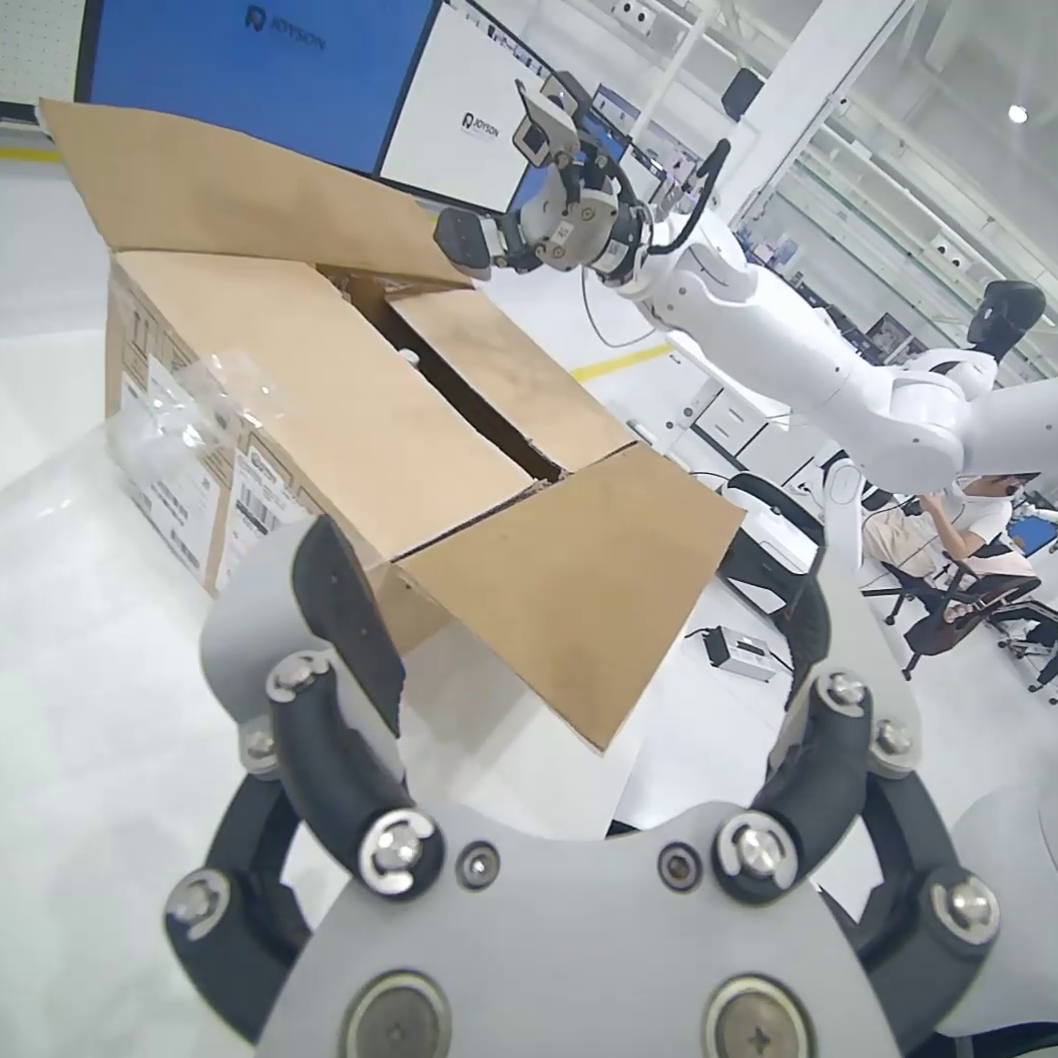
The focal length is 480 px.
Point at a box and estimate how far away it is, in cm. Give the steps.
Location: (516, 512)
Edges: (110, 313), (720, 558)
Size in pixels = √((720 - 110)² + (558 - 313)²) = 657 px
Real size ≈ 37.9 cm
Depth = focal length × real size / size in pixels = 480 × 37.9 / 657 = 27.7 cm
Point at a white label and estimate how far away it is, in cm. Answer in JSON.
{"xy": [262, 505], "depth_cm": 23.6}
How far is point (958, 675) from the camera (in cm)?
303.1
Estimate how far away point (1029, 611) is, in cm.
381.8
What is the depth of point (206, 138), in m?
0.30
